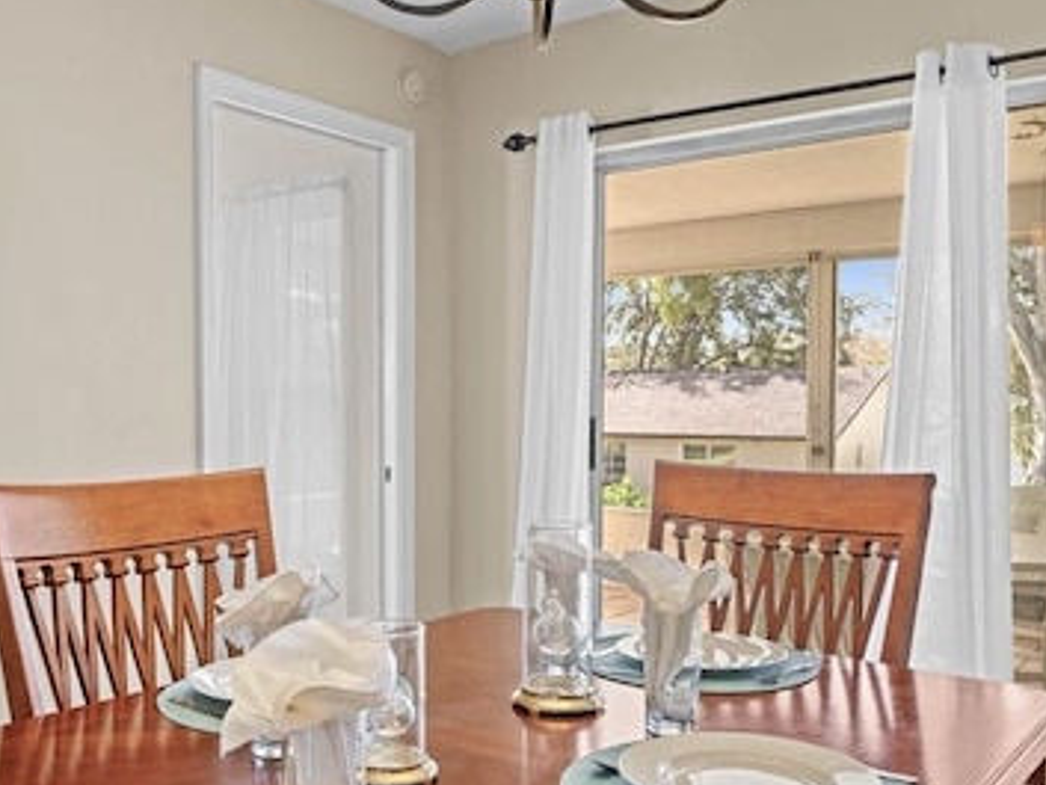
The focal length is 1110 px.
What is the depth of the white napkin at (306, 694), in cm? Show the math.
Edges: (224, 719), (392, 665)
Real span: about 13.4 cm
Span in pixels = sqrt((392 - 224)^2 + (719 - 665)^2) = 176 px
Distance from the camera = focal length * real span / span in pixels = 1110 * 13.4 / 176 = 84.5 cm
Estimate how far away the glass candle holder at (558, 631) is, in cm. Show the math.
Edges: (558, 523), (558, 716)
Real span: about 25.2 cm
Span in pixels = 716 - 523 = 193 px
Distance from the camera = focal length * real span / span in pixels = 1110 * 25.2 / 193 = 144.9 cm
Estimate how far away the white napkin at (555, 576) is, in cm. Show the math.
Edges: (538, 526), (538, 611)
Real span: about 11.0 cm
Span in pixels = 611 - 526 = 85 px
Distance from the camera = focal length * real span / span in pixels = 1110 * 11.0 / 85 = 143.6 cm
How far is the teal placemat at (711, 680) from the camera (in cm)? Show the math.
Edges: (596, 676), (820, 673)
Real span: about 31.7 cm
Span in pixels = sqrt((820 - 596)^2 + (676 - 673)^2) = 224 px
Distance from the camera = focal length * real span / span in pixels = 1110 * 31.7 / 224 = 157.1 cm
